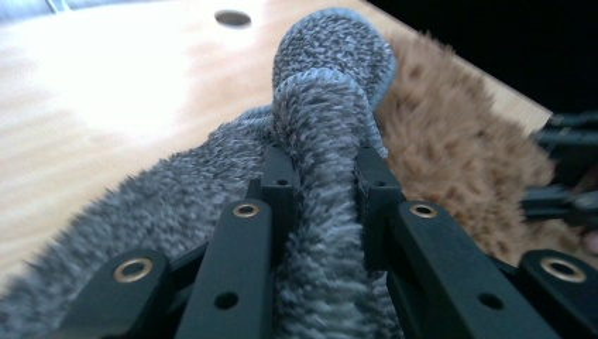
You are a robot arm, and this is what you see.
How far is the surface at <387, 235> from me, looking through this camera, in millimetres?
81 millimetres
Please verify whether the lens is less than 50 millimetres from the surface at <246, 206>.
no
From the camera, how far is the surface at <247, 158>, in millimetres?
124 millimetres
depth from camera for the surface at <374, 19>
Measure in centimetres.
50.4 centimetres
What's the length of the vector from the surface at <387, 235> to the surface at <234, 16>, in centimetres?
43.3 centimetres
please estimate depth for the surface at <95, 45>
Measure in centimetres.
33.4 centimetres
